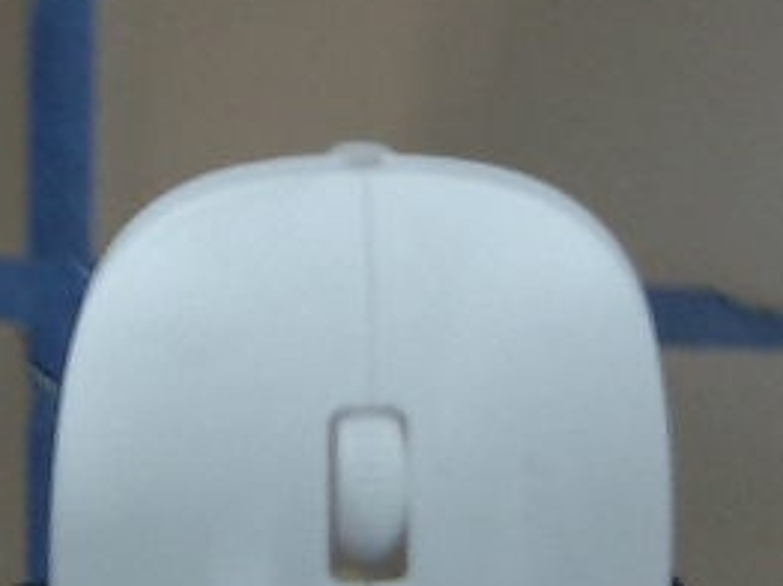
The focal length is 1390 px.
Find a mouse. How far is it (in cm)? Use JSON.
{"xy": [366, 551], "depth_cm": 13.6}
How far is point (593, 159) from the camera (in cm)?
21.4
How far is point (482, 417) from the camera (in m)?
0.136
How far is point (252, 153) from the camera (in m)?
0.212
